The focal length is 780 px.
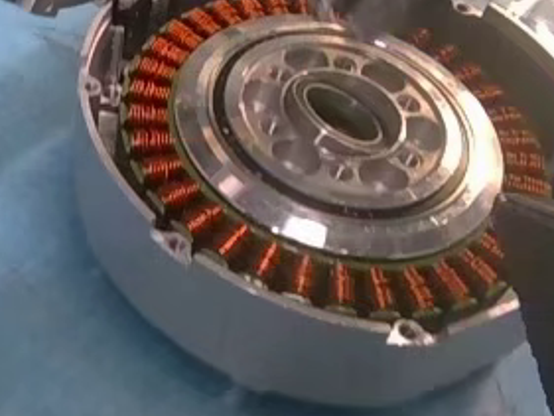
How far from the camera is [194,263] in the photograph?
10.9cm

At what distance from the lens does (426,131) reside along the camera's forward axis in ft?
0.463

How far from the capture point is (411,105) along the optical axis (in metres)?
0.146

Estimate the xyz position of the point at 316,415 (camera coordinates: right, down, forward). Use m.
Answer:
(0.006, 0.035, 0.136)

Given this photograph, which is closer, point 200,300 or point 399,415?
point 200,300

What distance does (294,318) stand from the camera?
4.25 inches

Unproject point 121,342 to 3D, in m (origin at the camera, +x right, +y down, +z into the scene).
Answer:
(-0.027, 0.023, 0.133)

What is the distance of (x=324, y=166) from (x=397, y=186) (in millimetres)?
12

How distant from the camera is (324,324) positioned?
107mm

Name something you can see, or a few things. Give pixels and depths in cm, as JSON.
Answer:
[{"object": "silver hub", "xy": [332, 119], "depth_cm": 14.4}]

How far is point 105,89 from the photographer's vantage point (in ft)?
0.439

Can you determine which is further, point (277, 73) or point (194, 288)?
point (277, 73)

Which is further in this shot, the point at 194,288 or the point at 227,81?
the point at 227,81

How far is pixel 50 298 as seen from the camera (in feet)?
0.441

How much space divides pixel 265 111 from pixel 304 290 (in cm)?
3.6

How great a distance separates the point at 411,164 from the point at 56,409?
0.071 m

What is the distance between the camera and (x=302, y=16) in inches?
6.13
